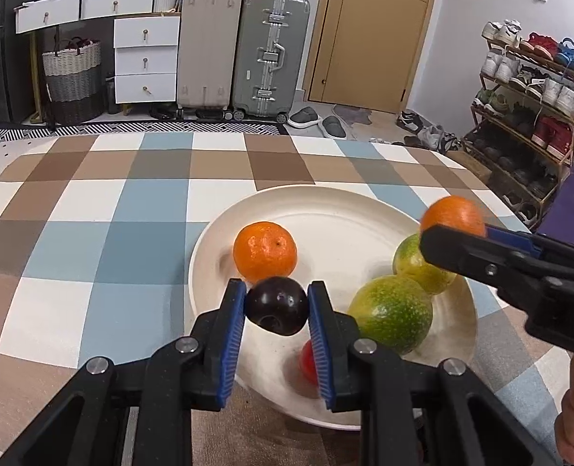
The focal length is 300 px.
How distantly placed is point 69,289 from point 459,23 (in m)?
2.862

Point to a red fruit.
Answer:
(309, 356)

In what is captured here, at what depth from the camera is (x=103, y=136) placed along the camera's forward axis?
14.97 inches

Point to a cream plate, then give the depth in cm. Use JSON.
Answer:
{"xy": [333, 208], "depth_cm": 30.6}

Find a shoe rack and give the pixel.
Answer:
(532, 102)

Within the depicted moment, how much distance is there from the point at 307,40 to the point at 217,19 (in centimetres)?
95.2

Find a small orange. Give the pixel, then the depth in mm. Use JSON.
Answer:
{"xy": [265, 250], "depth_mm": 213}

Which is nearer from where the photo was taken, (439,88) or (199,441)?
(199,441)

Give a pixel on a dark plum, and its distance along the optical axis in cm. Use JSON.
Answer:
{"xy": [277, 305], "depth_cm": 11.7}

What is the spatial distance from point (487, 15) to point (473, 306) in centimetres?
251.0

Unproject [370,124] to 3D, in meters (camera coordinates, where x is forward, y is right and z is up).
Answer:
(2.169, 0.665, 0.843)

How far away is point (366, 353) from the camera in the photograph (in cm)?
7.5

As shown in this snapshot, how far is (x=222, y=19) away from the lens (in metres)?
1.284

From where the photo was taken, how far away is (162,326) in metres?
0.192

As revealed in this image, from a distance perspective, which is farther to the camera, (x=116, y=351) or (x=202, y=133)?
(x=202, y=133)

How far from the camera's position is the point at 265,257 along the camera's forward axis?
0.212m

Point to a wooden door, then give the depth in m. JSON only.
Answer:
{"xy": [374, 5], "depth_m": 1.828}

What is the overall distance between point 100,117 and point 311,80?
5.409 ft

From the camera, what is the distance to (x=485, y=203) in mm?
426

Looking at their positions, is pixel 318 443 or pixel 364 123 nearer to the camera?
pixel 318 443

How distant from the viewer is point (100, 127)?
1.445m

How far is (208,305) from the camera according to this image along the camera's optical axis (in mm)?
193

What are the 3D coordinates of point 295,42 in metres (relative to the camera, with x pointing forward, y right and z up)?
(1.411, 0.057, 1.054)
